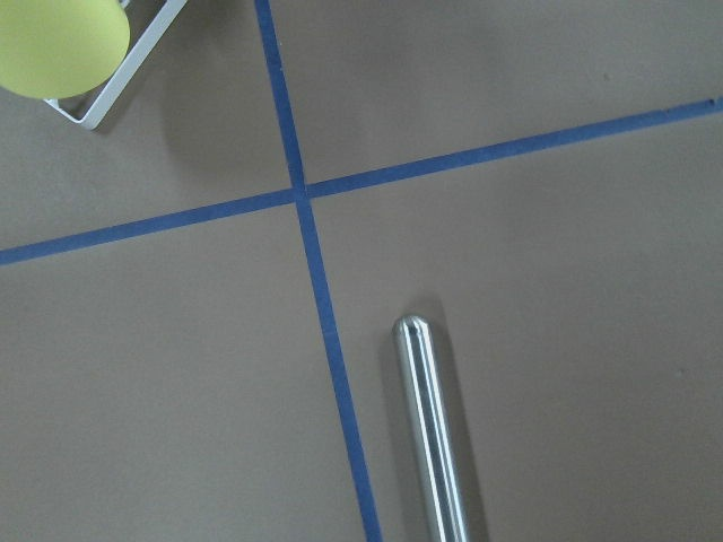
Guess how far the point at (328, 440) is from the lens. Estimated at 331 mm.
Guess how far the point at (244, 293) is from the lens. Estimated at 339 mm.
Guess how far the point at (453, 373) is from the lens. Estimated at 328 mm.
Guess how far the point at (128, 53) is from the lens. Estimated at 347 mm.
